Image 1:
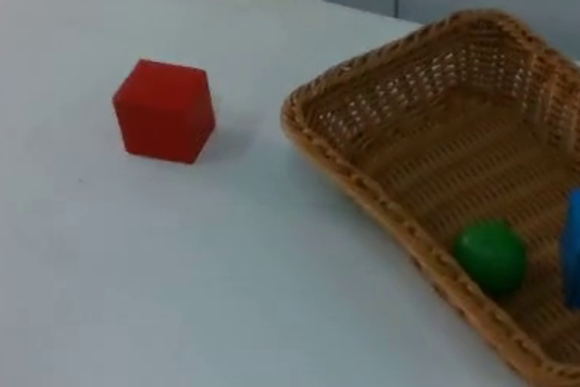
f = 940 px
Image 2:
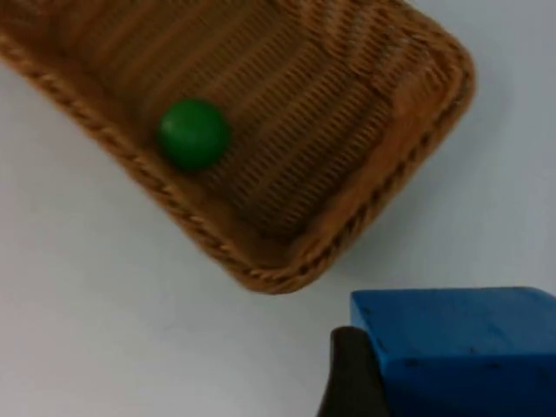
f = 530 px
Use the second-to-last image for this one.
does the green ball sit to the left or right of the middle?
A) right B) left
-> A
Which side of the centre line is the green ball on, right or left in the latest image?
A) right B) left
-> B
